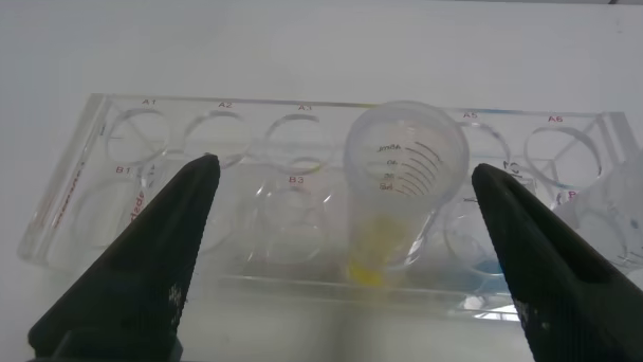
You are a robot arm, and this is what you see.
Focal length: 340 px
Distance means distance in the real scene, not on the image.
The straight-line distance between the point at 608,74 and the point at 600,223 is 8.3 inches.
From where the picture was taken, the point at 227,71 is about 10.1 inches away.
Depth-wise, of the point at 600,223 and the point at 586,337, the nearer is the point at 586,337.
